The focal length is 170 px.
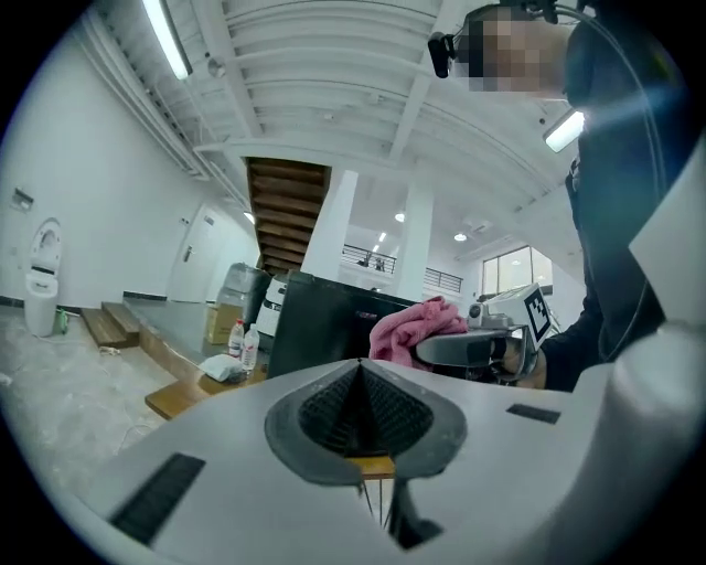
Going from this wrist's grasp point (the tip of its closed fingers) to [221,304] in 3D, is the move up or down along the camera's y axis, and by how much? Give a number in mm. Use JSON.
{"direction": "down", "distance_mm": 258}

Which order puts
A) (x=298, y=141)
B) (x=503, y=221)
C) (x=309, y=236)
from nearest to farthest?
(x=298, y=141) → (x=503, y=221) → (x=309, y=236)

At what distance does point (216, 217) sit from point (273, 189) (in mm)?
2007

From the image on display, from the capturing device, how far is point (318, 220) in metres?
1.664

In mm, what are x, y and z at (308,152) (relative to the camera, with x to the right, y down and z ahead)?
(-543, -1452, 1622)

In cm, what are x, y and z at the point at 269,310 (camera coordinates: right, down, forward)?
(-117.0, 44.1, 211.2)

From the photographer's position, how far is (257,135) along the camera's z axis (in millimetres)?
1531

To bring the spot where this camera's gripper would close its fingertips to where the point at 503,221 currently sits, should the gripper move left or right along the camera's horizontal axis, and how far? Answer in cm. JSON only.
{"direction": "right", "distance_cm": 201.9}

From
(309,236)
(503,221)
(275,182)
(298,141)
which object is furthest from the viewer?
(309,236)

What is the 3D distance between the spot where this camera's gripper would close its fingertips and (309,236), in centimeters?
297.2

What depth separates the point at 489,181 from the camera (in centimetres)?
156.1

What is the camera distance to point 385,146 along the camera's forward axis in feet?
5.329

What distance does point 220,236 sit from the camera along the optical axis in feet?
10.807

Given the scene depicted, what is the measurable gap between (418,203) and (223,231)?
424.7 cm

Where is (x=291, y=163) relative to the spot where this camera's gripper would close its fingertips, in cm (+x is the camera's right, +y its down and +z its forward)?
(-90.1, -166.4, 188.0)

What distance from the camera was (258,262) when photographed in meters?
3.342

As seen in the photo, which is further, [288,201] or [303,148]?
[288,201]

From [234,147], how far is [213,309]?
2111 mm

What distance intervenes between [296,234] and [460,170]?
267.1cm

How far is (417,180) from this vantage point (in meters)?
1.598

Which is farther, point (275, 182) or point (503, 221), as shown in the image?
point (275, 182)

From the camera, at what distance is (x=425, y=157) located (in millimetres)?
1603

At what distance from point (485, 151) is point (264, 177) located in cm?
294.6

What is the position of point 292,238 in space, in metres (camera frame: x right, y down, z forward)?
(-1.175, -0.745, 2.983)

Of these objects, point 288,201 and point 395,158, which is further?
point 288,201

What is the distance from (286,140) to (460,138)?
1.904 meters

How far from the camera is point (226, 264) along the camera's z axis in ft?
12.203
